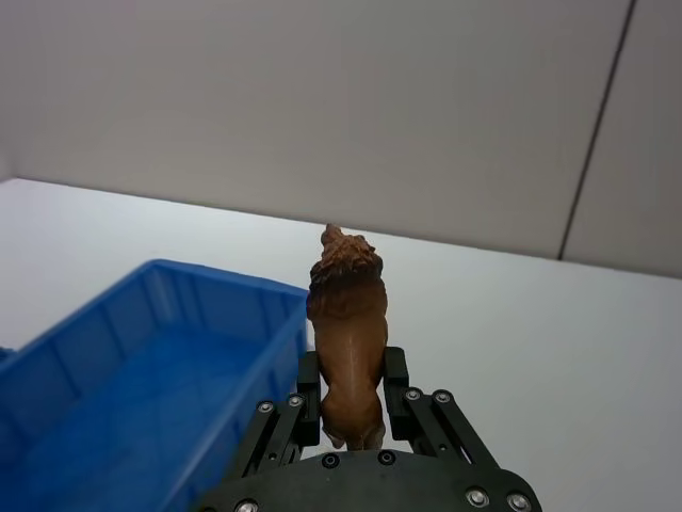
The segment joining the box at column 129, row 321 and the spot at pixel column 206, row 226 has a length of 254 millimeters.
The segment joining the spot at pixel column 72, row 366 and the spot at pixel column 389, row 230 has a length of 401 millimeters.
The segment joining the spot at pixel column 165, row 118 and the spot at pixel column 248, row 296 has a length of 389 millimeters.
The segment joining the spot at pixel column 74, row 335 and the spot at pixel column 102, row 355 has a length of 36 millimeters.
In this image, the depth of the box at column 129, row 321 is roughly 382 millimeters.
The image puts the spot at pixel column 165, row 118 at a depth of 622 millimeters.
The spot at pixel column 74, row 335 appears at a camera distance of 331 millimeters.
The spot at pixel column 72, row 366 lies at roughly 333 millimeters from the camera.
